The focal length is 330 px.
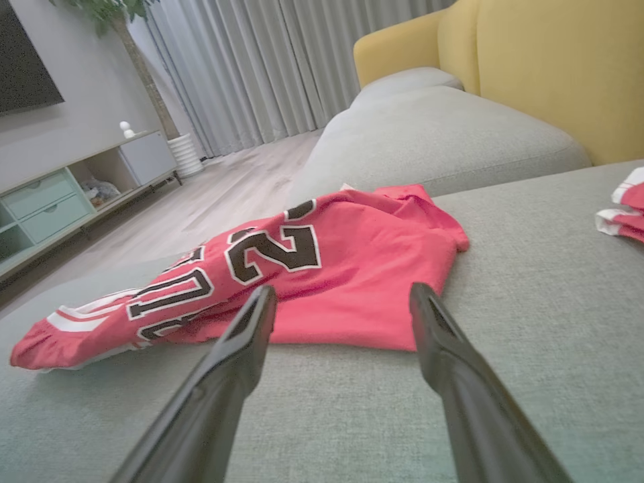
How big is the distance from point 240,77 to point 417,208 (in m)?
3.833

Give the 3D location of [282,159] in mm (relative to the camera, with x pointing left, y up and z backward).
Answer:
(327, 674, -2807)

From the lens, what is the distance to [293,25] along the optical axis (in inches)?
130.46

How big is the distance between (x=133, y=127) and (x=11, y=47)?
1019mm

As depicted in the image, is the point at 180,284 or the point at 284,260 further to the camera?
the point at 284,260

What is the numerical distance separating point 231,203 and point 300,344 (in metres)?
1.957

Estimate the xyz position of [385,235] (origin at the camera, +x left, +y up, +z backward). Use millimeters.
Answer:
(-49, 4, -256)

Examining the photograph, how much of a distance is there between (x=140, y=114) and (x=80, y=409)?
11.841 ft

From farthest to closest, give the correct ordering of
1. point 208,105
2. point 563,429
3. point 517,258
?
point 208,105, point 517,258, point 563,429

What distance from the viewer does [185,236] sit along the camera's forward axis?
1.773 metres

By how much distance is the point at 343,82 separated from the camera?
3457mm

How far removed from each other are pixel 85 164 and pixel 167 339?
115.45 inches

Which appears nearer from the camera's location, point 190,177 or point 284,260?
point 284,260

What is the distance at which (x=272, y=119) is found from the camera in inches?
148.24

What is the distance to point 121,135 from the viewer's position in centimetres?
299.4

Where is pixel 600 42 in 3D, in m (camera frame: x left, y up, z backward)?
(-0.430, 0.310, -0.495)

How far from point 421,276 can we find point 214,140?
4175mm

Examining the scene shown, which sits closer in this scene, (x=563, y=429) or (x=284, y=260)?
(x=563, y=429)

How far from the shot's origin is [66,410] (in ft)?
0.787

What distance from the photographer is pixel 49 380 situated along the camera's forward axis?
28.1 centimetres

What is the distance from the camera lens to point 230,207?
2005 millimetres

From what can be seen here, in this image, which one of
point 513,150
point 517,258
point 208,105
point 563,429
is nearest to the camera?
point 563,429

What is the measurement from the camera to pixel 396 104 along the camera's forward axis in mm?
1115
